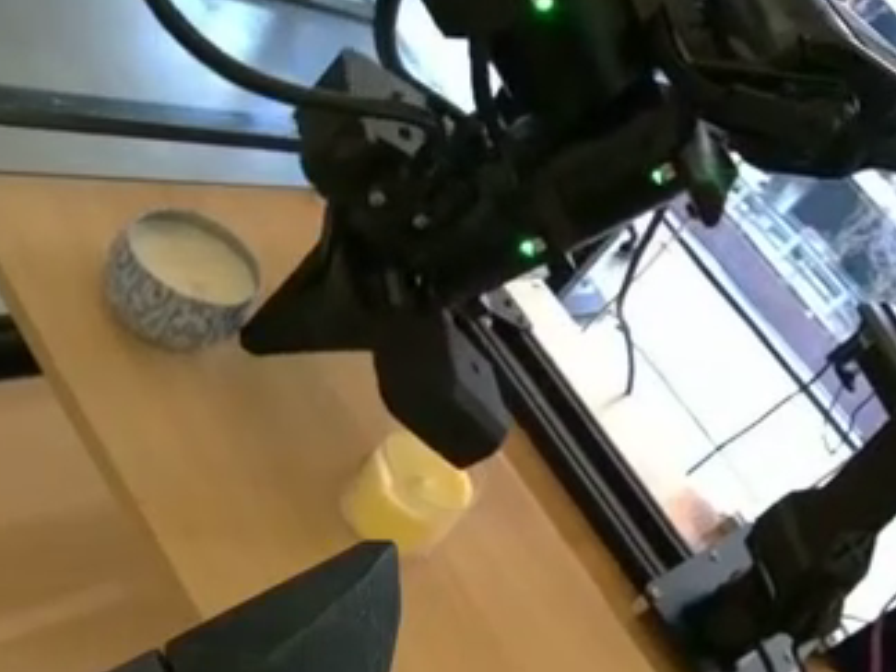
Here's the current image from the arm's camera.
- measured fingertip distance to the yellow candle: 284mm.
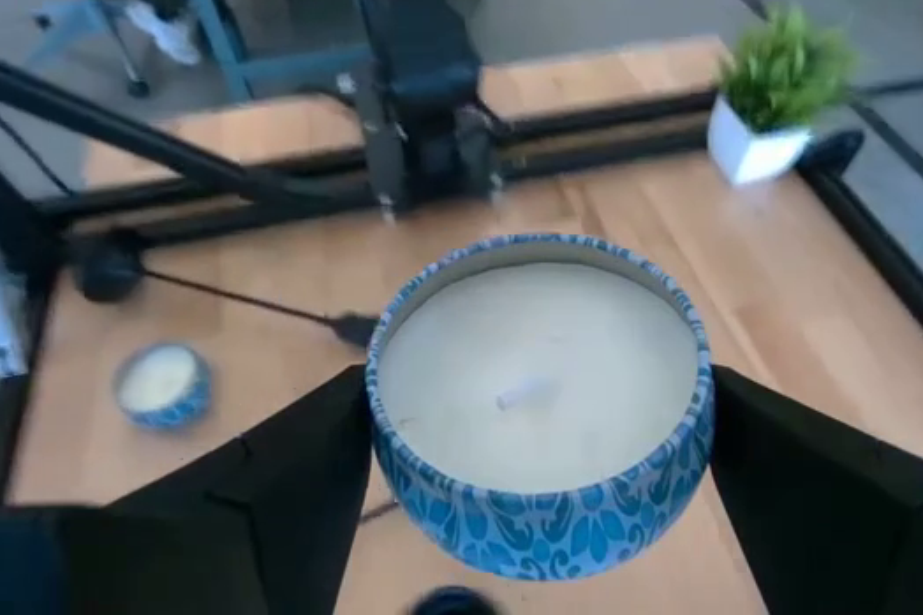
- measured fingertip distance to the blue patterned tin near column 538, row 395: 11mm.
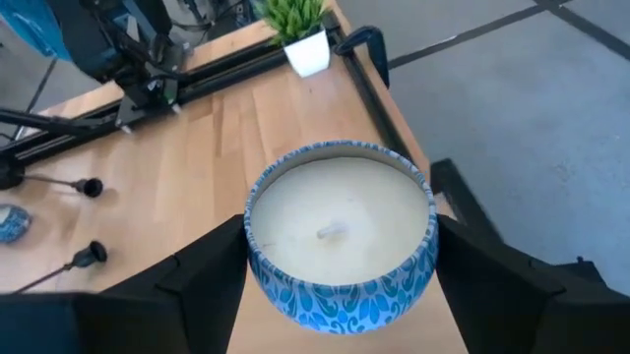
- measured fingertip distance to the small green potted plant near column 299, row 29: 424mm.
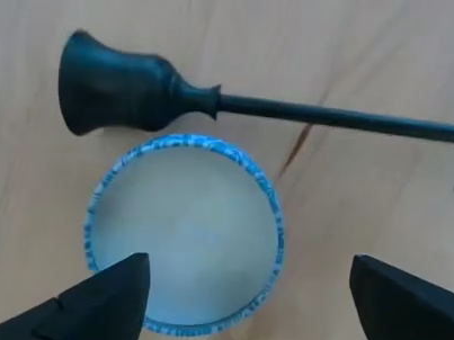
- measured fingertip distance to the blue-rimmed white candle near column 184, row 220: 25mm.
